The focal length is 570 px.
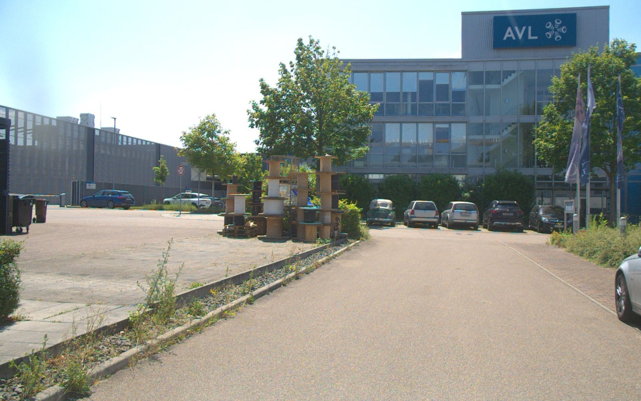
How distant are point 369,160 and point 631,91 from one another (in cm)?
1769

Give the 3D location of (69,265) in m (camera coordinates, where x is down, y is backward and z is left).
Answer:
(1.24, -11.39, 5.00)

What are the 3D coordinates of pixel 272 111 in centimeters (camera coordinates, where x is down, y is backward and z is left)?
(-474, -3157, 265)

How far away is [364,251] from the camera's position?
17618 millimetres

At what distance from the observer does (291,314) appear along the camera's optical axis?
7.89 meters

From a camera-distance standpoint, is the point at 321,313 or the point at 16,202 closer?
the point at 321,313

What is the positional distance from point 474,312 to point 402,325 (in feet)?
4.50

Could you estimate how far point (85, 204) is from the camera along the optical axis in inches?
1798

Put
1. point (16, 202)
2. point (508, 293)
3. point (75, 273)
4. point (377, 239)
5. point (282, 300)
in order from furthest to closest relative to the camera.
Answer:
point (377, 239), point (16, 202), point (75, 273), point (508, 293), point (282, 300)

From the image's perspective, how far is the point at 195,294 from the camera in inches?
310

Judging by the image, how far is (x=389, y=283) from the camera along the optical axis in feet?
35.5

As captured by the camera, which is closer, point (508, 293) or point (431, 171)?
point (508, 293)

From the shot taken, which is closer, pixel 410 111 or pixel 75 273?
pixel 75 273

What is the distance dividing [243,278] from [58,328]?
4.33 m

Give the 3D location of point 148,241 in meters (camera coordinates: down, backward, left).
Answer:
(1.22, -17.88, 5.42)

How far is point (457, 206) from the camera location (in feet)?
104

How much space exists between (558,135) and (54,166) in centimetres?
5263

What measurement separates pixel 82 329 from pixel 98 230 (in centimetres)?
1759

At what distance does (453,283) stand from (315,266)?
337cm

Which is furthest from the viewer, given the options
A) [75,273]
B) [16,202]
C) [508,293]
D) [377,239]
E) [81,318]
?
[377,239]

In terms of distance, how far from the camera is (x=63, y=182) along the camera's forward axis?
210 feet

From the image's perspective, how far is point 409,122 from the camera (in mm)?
41767

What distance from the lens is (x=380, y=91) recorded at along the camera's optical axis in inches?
1656
